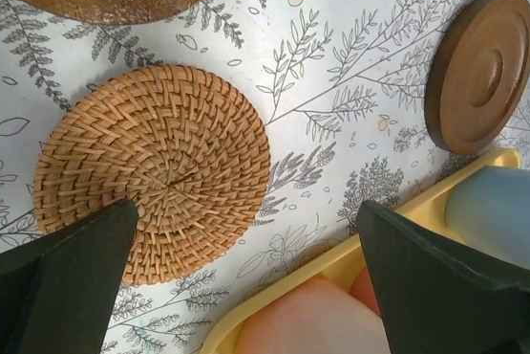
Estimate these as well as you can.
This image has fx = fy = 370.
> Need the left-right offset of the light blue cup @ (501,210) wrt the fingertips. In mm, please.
right: 179 millimetres
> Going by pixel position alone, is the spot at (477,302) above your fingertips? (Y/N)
N
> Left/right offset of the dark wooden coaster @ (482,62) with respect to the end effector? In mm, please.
right: 158 millimetres
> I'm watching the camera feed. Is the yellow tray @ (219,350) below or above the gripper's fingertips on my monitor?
below
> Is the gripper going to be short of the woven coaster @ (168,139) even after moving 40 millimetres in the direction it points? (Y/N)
N
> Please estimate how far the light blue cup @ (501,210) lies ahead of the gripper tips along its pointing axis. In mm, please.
around 57 millimetres
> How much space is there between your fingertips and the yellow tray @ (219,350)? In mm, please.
around 109 millimetres
